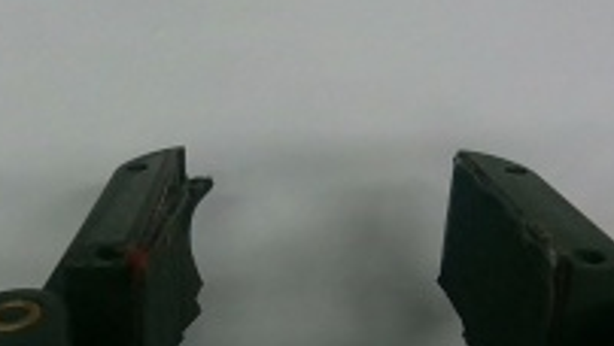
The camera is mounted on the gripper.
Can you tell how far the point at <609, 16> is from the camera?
176 mm
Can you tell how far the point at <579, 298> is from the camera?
71 mm
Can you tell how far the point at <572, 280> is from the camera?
71 mm
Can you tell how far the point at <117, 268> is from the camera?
72 mm
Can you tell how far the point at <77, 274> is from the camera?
72 mm
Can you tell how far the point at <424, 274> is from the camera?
149 mm
